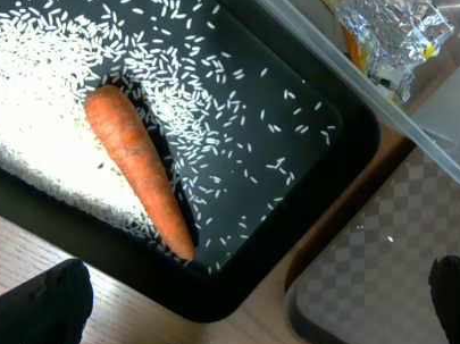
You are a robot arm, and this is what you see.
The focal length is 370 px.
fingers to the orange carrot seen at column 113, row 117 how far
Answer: 158 millimetres
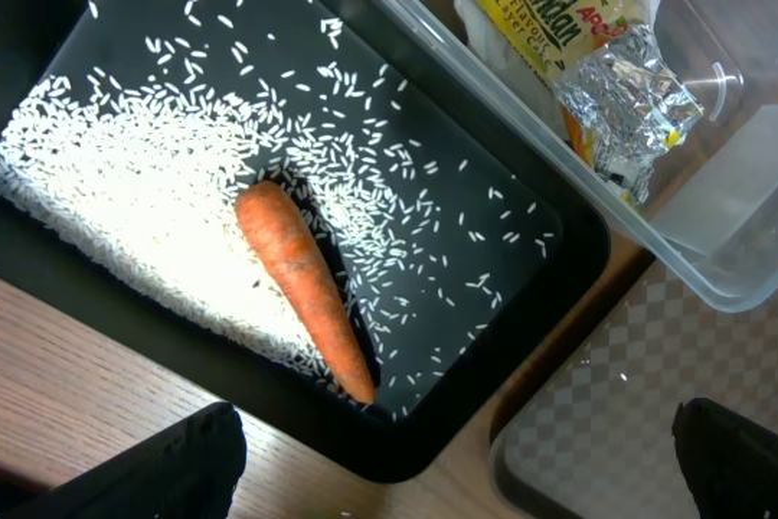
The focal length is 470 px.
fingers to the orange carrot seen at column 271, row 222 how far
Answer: 158 millimetres
